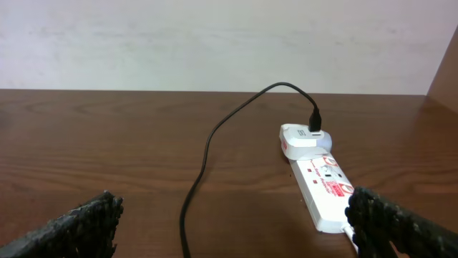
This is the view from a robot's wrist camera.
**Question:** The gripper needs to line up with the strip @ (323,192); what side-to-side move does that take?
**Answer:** right by 12.0 cm

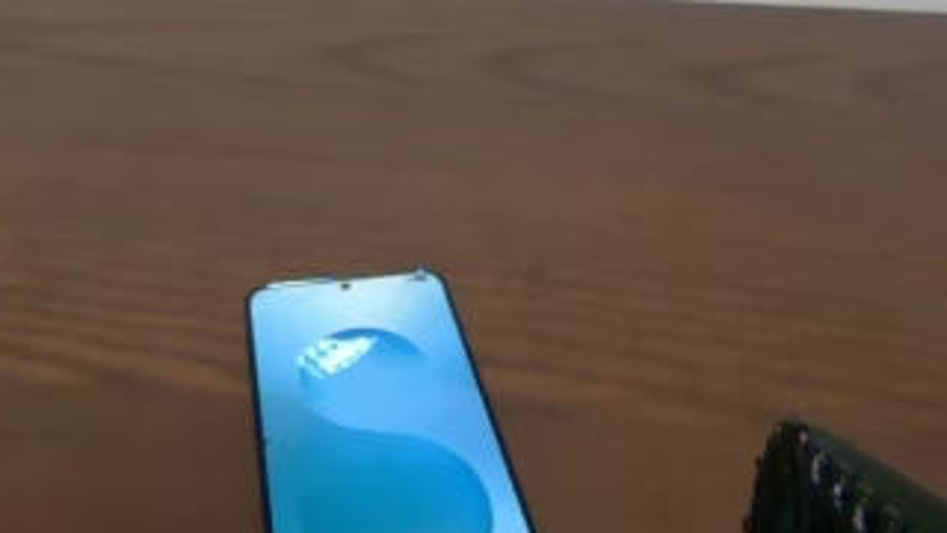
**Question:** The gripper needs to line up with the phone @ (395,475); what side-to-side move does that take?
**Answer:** right by 1.6 cm

